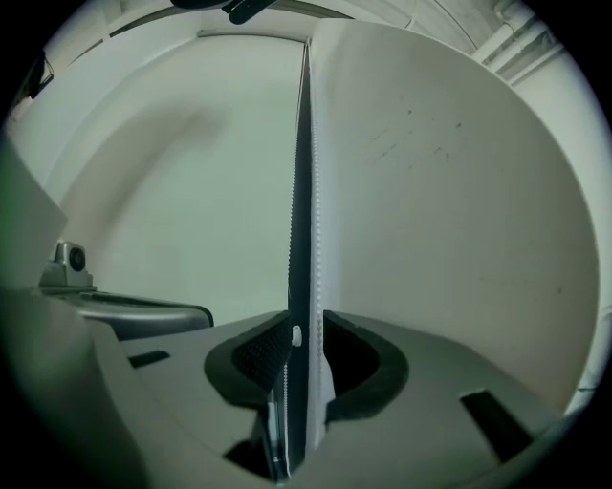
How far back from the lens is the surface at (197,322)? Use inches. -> about 2.4 in
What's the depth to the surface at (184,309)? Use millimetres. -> about 58 mm
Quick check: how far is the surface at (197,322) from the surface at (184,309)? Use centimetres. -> about 1.0 cm
